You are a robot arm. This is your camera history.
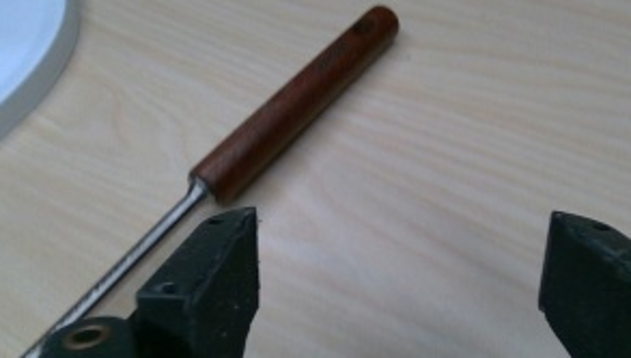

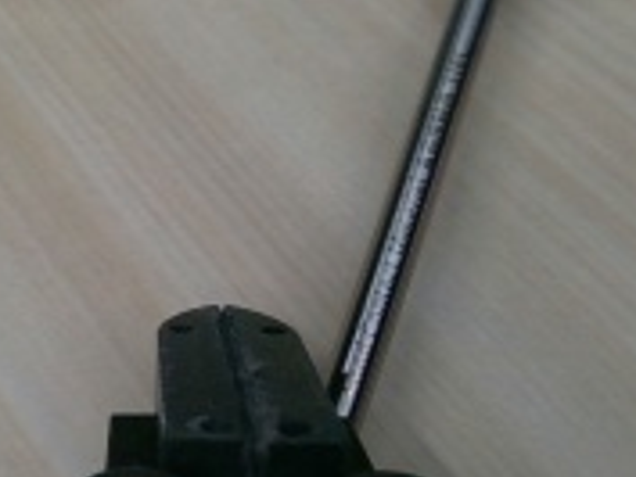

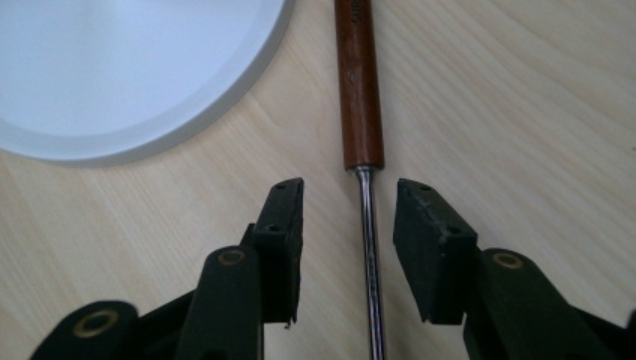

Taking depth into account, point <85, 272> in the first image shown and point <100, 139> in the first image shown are 0.065 meters apart.
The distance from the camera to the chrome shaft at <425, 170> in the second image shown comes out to 0.128 meters.
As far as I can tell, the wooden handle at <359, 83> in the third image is 0.142 meters from the camera.
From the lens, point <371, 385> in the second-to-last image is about 0.118 meters away.
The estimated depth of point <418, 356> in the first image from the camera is 0.144 meters.
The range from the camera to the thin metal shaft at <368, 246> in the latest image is 0.134 meters.
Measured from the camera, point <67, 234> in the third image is 0.157 meters away.
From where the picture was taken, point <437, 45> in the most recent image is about 0.159 meters away.
